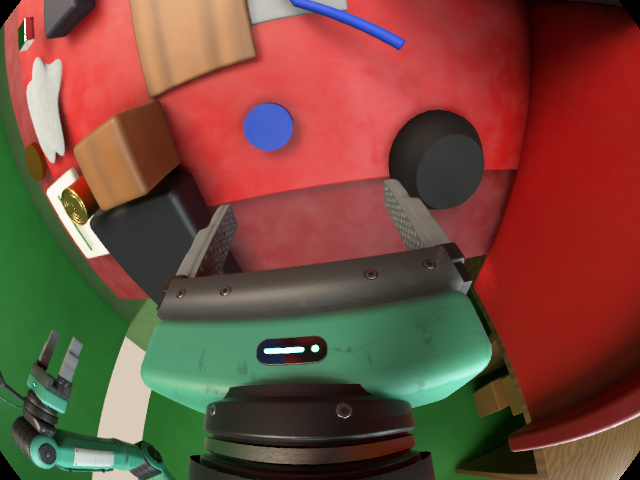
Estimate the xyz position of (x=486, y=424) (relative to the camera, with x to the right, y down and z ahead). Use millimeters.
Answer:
(1078, 1195, 868)

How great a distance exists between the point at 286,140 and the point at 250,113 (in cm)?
5.0

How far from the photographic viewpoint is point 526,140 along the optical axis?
0.757 ft

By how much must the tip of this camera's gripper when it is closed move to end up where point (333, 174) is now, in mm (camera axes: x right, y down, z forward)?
(26, -55, 116)

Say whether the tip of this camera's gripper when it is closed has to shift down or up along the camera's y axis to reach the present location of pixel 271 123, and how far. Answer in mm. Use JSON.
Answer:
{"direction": "up", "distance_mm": 97}

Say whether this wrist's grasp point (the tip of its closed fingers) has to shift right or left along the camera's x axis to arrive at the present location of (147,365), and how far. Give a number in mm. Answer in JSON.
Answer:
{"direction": "left", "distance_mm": 46}

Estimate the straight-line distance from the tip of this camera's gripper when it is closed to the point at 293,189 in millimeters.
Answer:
135

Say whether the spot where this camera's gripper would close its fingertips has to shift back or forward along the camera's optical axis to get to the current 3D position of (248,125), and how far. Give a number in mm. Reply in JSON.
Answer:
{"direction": "forward", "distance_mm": 57}

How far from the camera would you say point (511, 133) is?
234 millimetres

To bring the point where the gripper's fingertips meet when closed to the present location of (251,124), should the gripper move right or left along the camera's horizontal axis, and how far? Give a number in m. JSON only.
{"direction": "left", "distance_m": 0.064}

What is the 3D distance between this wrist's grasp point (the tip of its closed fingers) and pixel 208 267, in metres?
0.081

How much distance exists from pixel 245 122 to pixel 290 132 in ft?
0.166

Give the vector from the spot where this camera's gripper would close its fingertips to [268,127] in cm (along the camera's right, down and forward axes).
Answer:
(-4.6, -9.4, 6.1)

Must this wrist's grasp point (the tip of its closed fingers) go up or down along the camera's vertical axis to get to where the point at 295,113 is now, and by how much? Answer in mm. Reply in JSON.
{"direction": "up", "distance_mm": 113}

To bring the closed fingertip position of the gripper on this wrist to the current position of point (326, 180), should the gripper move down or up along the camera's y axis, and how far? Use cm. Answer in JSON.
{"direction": "up", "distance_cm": 4.8}

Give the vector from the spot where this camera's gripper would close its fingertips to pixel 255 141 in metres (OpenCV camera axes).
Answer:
(-0.062, -0.082, 0.070)

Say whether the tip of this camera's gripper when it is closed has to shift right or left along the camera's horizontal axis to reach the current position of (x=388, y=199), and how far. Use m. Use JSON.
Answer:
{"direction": "right", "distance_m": 0.055}

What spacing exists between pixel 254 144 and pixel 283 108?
2.03 inches

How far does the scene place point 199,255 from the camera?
0.116 meters

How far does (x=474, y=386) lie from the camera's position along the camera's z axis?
3.622ft
